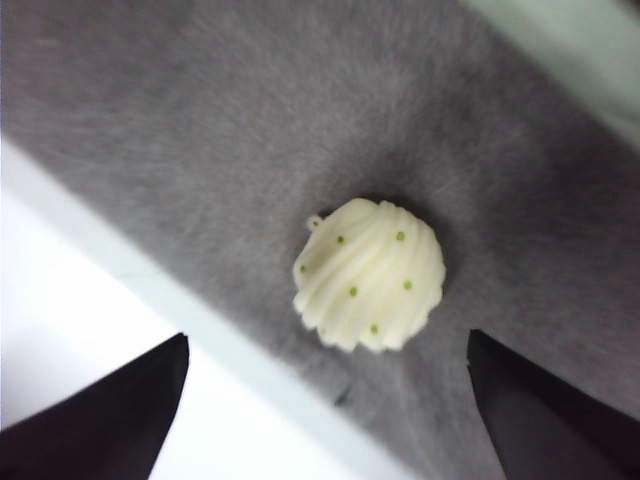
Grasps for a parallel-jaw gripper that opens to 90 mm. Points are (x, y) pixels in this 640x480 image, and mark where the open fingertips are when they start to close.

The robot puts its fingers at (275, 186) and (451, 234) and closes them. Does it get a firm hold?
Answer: No

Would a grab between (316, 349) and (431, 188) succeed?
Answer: Yes

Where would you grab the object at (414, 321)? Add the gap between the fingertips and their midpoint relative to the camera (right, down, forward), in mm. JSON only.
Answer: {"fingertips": [[269, 279], [466, 254]], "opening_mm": 77, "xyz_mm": [15, 11, 174]}

